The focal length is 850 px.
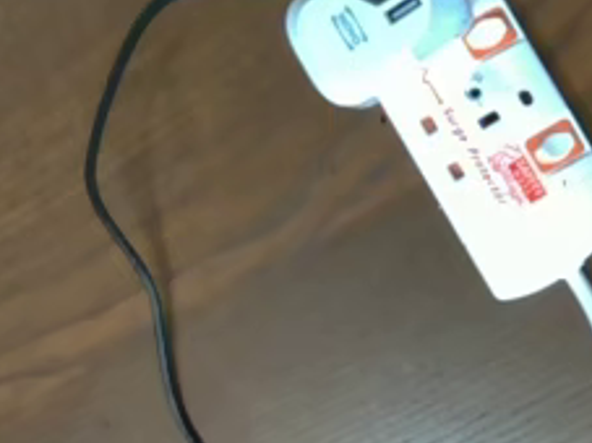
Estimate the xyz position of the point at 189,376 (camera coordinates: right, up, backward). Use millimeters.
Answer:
(-52, -76, -418)

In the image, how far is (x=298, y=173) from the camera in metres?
0.396

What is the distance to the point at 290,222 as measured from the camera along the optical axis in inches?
15.69

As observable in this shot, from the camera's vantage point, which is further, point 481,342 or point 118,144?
point 118,144

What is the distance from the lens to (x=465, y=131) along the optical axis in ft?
1.141

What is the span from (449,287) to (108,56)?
0.652ft

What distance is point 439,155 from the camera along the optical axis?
352mm

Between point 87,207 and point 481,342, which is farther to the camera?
point 87,207

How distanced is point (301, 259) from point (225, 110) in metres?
0.079

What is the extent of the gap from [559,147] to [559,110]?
1.5 cm

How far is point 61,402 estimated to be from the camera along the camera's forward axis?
0.439m

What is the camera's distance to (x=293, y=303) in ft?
1.314

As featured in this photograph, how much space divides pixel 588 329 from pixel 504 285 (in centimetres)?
4.8

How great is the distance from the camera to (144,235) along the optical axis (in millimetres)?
420

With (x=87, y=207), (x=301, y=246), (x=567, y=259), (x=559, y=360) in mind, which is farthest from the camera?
(x=87, y=207)

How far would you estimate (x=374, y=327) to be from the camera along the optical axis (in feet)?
1.280

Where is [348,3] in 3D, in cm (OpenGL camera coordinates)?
(2.0, 8.3, -32.4)

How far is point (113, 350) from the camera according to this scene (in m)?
0.428

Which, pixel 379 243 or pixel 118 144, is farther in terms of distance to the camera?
pixel 118 144

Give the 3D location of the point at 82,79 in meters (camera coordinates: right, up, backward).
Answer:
(-0.104, 0.069, -0.424)

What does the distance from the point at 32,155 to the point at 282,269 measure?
0.464 ft

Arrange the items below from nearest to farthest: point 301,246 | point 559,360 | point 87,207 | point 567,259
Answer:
1. point 567,259
2. point 559,360
3. point 301,246
4. point 87,207

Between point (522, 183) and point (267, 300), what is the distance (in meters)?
0.134
